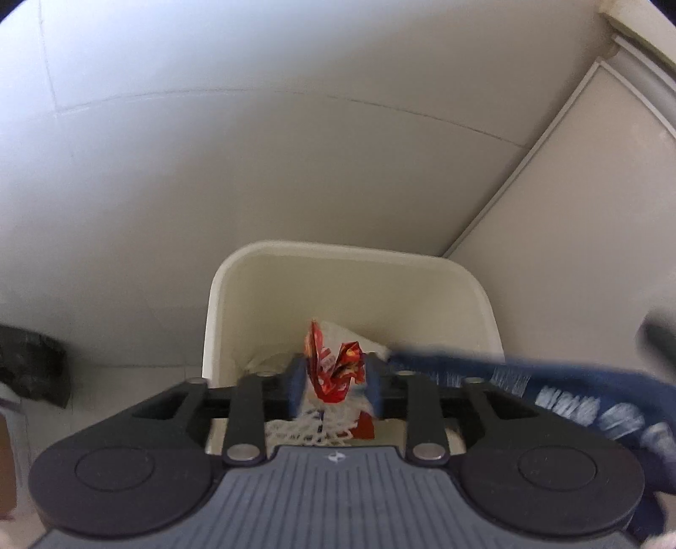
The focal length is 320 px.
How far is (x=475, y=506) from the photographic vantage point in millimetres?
44

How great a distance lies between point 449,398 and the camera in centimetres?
8.0

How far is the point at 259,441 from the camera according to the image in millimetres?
64

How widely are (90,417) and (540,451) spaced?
0.724m

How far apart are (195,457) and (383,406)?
55 mm

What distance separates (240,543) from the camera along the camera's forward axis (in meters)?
0.036

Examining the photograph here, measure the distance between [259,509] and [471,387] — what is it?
6.8 centimetres

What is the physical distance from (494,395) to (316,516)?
0.064 metres

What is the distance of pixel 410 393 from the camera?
0.278 feet

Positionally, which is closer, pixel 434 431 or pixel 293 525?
pixel 293 525

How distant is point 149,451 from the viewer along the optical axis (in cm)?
5.4

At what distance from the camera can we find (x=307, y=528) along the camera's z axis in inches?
1.61

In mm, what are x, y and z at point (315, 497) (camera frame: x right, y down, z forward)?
(-4, 39, 48)

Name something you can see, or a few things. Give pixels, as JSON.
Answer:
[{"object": "cream bin", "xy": [482, 298]}, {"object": "red wrapper", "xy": [334, 372]}]

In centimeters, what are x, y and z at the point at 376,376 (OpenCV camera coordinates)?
(1.3, 3.1, 10.4)

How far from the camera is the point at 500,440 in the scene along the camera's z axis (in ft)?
0.199
